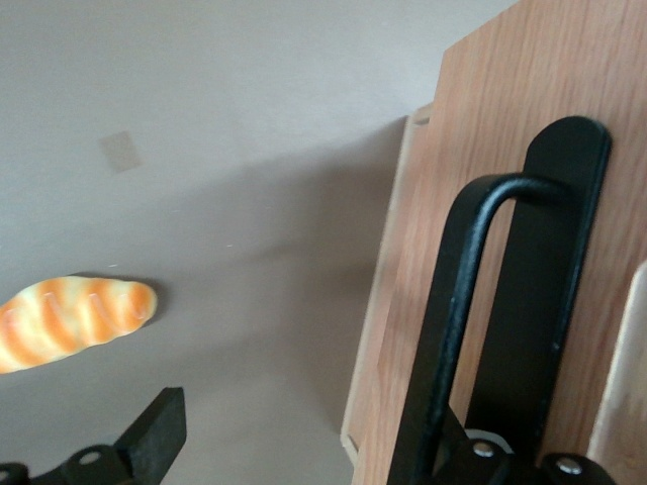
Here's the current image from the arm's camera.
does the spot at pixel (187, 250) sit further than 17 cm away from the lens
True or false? true
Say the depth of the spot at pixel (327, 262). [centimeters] 37.4 cm.
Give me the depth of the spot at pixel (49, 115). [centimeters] Its depth is about 30.1 cm.
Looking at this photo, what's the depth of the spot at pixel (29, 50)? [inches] Close to 11.5 in.
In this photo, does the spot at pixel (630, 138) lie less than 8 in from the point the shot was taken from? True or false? true
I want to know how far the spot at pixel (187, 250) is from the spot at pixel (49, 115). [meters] I get 0.145 m.
